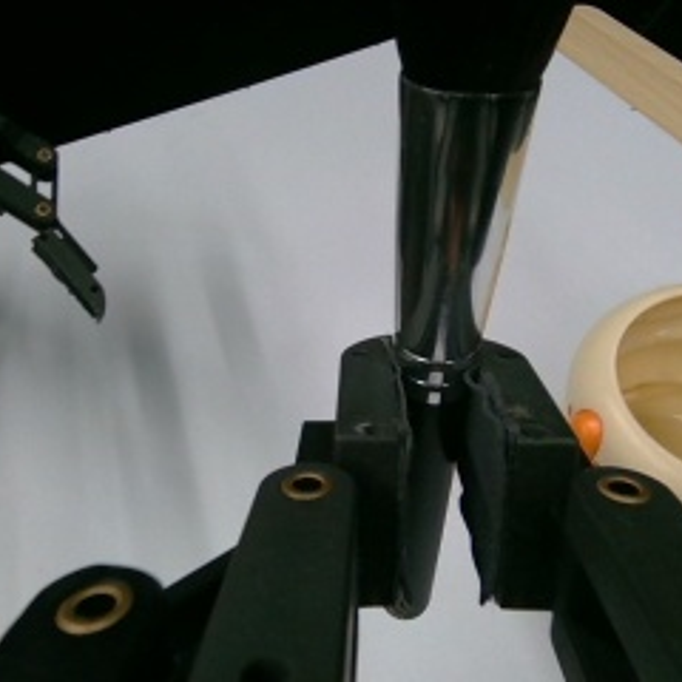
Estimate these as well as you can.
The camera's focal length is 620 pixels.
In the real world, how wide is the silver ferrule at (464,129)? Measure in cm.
~1.4 cm
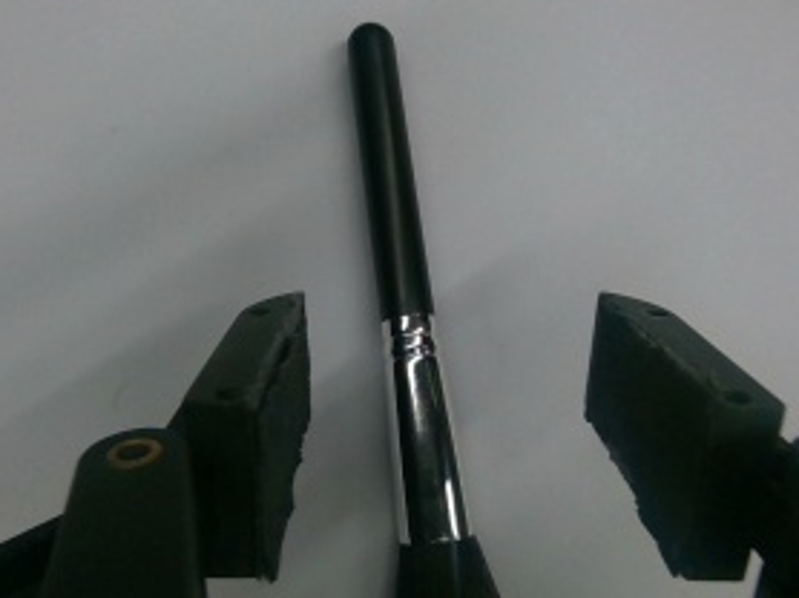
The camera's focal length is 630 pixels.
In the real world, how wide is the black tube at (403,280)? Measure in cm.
~1.0 cm
